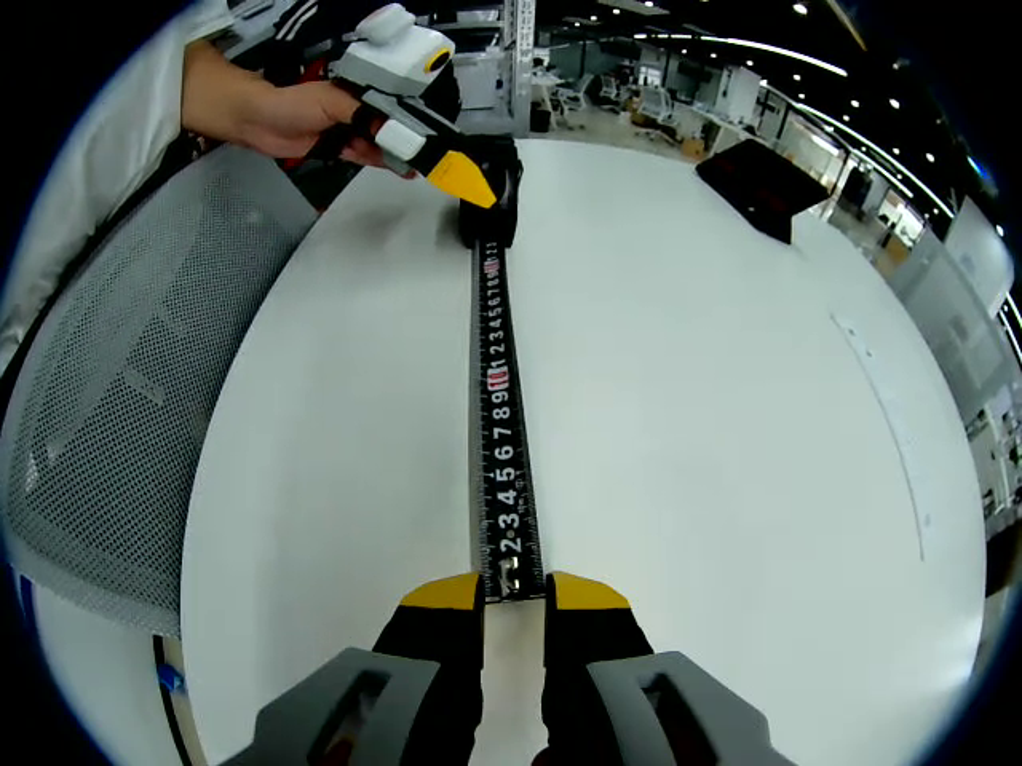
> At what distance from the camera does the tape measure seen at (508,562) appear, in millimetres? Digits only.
117
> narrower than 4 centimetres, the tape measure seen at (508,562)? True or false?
true
